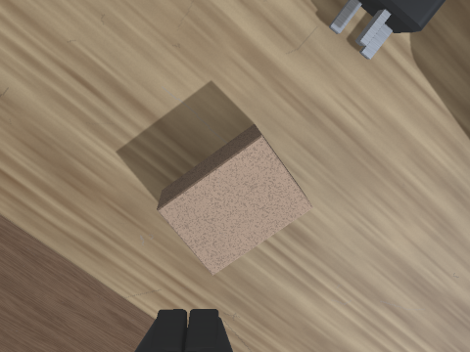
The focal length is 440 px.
Should the hand be moved left or right to match up with the box at (x=232, y=200)? -> Right
Give the vertical distance between the gripper's pointing direction and the spot at (x=466, y=343) in the hand-mounted camera view. -> Down by 135 millimeters
Is the spot at (x=432, y=299) within a radius of 400 millimeters around the gripper fingertips? -> Yes
How far is the spot at (x=466, y=343) displaced sideways from the gripper fingers? -> Right by 177 millimeters
